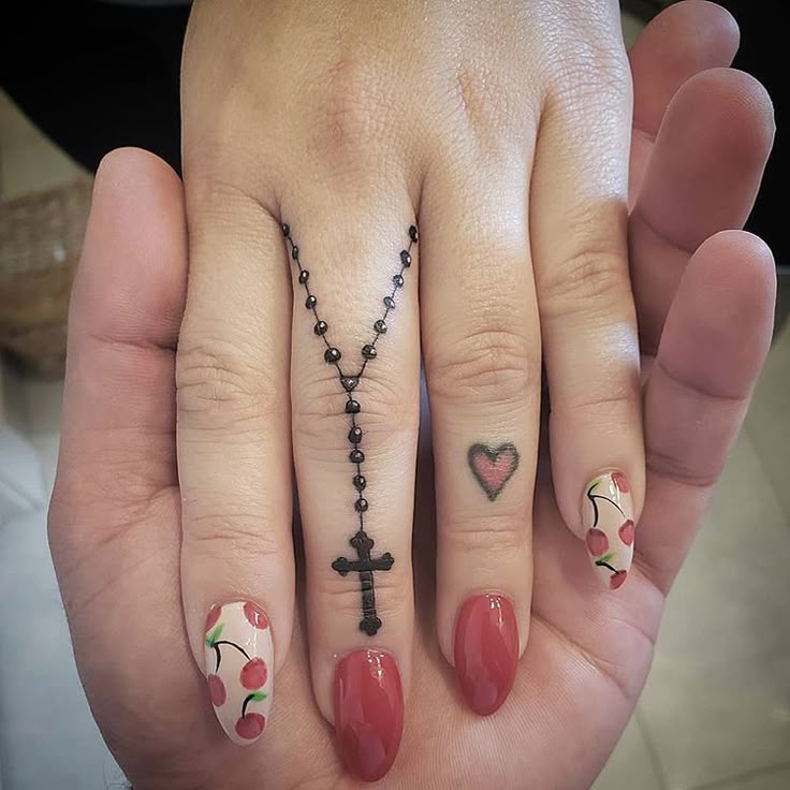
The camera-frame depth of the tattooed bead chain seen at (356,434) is 0.196 m.
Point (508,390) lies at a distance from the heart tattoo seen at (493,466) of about 0.012 m.
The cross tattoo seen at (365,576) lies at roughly 0.195 m from the camera.
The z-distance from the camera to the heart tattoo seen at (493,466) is 0.199 m.
